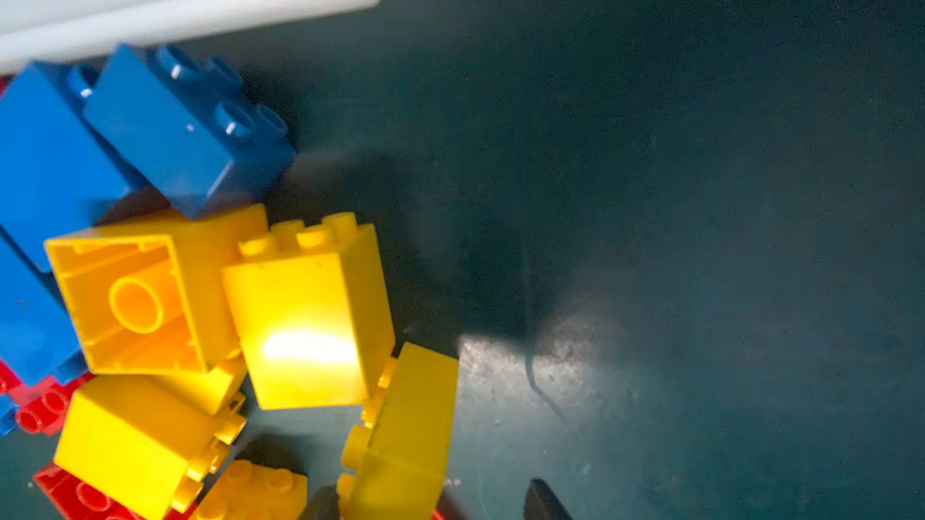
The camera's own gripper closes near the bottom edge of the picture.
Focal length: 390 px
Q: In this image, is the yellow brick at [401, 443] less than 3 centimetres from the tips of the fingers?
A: Yes.
